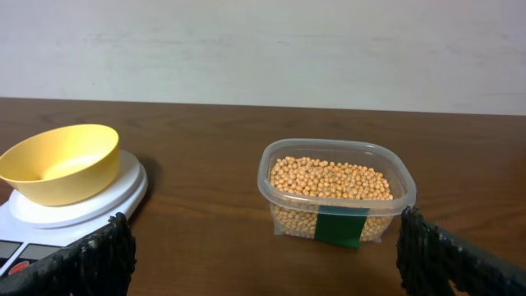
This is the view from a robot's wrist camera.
Operator: Would panning the wrist camera slightly left bring the white scale at (x=41, y=228) nearer the image centre?
Robot: yes
Operator: Which way should the wrist camera pan, right or left, to bring the white scale at (x=41, y=228) to the middle of the image?
Robot: left
